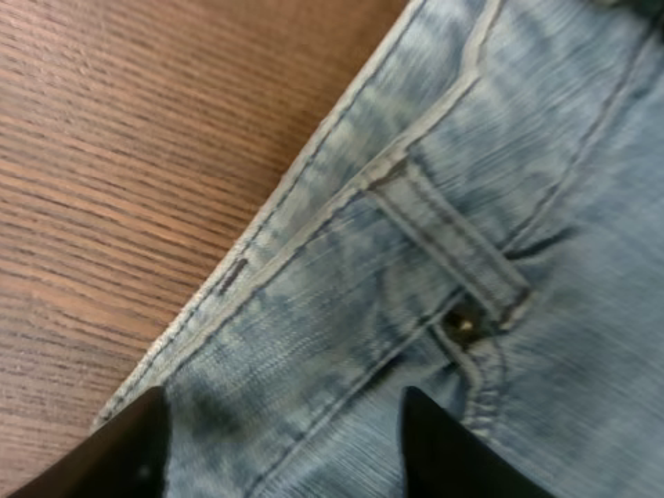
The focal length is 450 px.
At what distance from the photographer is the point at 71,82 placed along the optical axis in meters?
0.096

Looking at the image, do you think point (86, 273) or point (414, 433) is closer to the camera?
point (414, 433)

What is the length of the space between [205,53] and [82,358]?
82 millimetres

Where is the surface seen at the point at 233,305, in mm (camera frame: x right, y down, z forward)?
(-25, 14, 110)

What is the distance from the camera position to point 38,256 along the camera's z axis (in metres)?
0.102

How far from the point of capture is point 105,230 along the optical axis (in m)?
0.105

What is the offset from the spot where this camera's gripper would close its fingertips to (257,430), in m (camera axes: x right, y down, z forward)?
(-0.009, 0.014, 0.021)

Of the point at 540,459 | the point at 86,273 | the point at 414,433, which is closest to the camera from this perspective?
the point at 414,433

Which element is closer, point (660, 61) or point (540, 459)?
point (660, 61)

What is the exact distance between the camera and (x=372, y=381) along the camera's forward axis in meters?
0.119

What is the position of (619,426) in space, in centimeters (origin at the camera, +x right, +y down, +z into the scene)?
(8.8, 5.5, 14.5)

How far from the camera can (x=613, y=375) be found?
0.140 m

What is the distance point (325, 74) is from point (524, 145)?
0.173ft

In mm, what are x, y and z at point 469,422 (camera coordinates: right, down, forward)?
(39, 50, 132)

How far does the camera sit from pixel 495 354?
12.7 cm

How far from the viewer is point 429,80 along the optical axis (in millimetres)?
110

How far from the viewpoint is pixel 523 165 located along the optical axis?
0.118 meters

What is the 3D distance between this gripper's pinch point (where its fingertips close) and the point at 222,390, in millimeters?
25

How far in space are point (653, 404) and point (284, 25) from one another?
15.4 cm

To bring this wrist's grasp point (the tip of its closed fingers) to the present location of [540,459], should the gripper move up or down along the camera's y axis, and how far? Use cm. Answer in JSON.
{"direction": "down", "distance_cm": 3.0}

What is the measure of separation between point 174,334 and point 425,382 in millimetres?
68

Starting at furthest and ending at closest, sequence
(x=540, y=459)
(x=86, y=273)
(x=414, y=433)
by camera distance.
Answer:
(x=540, y=459), (x=86, y=273), (x=414, y=433)

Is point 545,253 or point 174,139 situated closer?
point 174,139

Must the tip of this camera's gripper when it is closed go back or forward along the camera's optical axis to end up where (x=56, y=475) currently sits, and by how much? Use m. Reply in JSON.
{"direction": "back", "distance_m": 0.038}

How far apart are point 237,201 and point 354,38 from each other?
48 millimetres

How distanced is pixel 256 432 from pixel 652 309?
4.63 inches

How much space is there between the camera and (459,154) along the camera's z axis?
0.372 feet
